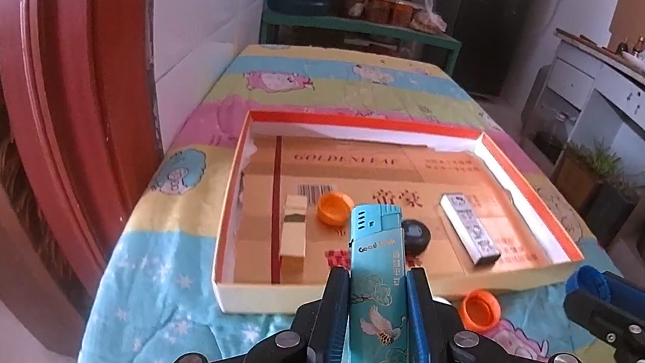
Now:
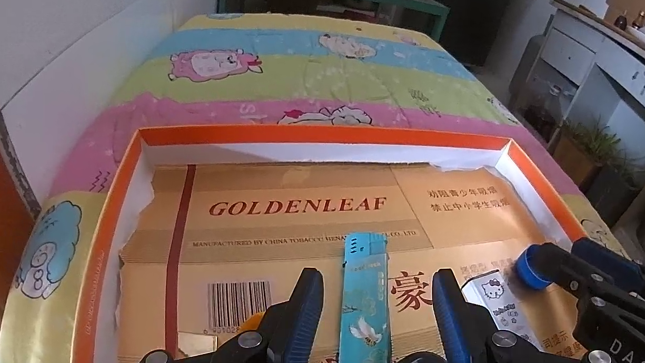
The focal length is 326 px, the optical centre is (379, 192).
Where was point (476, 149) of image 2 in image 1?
[459, 138]
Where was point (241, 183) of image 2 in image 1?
[311, 147]
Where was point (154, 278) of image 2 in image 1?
[265, 181]
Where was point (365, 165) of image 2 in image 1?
[385, 144]
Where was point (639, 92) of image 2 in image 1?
[633, 112]
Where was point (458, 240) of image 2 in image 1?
[441, 183]
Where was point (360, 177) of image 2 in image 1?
[382, 150]
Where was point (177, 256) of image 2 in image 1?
[278, 174]
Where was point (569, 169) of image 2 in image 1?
[573, 186]
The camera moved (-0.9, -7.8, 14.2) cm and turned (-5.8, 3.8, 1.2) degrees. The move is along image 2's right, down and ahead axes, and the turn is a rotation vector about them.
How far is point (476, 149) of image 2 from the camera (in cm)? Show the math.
Match in image 1: (459, 138)
Lens distortion: small
With the camera's turn undone = (459, 138) rotated by (5.8, -3.8, -1.2) degrees = (436, 103)
Parallax in y = 103 - 149 = -46 px
Pixels from centre = 103 - 192 = -89 px
Depth = (focal length * move down - pixels from centre * move ahead) / parallax = (326 * (-7.8) - (-89) * 14.2) / (-46) = (-2542.8 - (-1263.8)) / (-46) = -1279 / (-46) = 27.8 cm
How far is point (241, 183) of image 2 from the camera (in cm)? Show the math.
Match in image 1: (311, 147)
Lens distortion: too large to triangulate
Depth ≈ 20.0 cm
